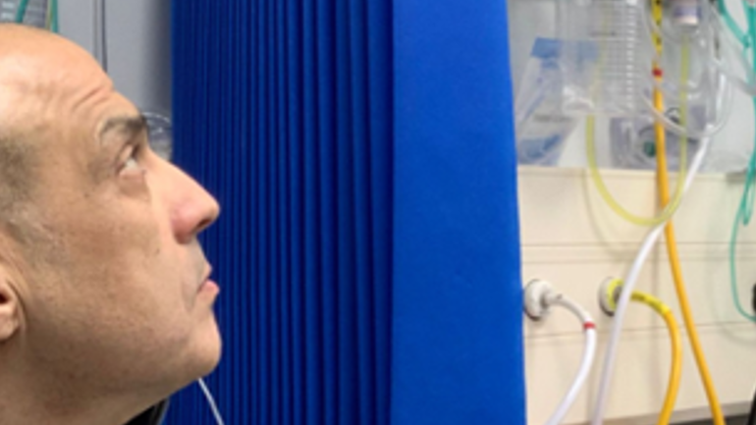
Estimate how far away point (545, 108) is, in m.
1.868
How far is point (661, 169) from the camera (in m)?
1.981
